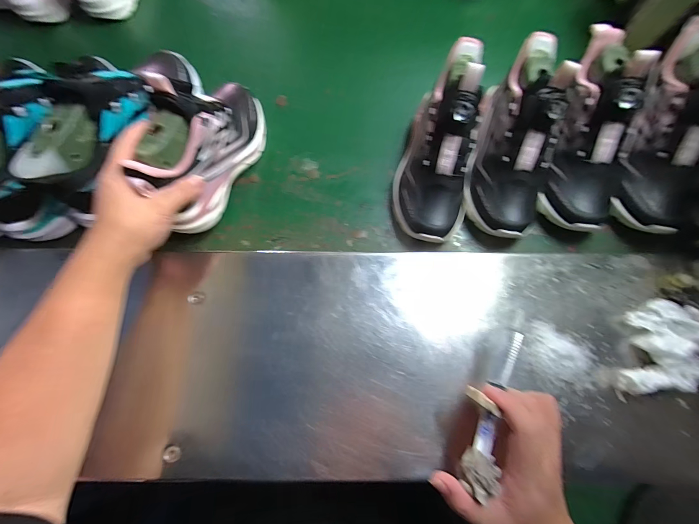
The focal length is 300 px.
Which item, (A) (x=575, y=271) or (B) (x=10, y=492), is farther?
(A) (x=575, y=271)

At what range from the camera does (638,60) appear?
1.004 ft

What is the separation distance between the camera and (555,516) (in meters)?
0.241

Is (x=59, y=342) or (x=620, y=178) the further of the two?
(x=620, y=178)

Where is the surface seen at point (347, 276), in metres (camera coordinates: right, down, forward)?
(-0.003, 0.017, 0.353)

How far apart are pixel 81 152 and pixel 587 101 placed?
0.559 m

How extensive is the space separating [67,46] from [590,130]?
2.707 feet

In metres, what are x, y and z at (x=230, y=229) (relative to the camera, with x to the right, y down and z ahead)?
(-0.157, -0.043, 0.396)

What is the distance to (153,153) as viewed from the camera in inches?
11.64

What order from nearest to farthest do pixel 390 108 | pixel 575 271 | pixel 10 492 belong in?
pixel 10 492
pixel 575 271
pixel 390 108

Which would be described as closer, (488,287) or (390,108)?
(488,287)

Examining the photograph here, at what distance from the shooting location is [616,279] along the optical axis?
1.124 ft

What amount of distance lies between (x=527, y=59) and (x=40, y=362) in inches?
22.27

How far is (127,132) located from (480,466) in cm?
44.2

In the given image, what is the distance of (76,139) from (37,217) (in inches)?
5.12

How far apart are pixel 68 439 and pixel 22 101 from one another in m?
0.364

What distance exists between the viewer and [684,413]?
0.300 m

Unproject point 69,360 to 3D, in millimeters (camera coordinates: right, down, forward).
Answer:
(-233, 82, 251)

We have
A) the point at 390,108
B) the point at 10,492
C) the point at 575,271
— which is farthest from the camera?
the point at 390,108

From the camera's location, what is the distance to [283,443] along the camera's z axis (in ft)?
0.982

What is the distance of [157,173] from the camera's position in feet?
0.966

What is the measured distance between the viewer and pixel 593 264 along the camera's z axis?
0.353 metres

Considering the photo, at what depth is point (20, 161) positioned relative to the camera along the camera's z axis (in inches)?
11.46
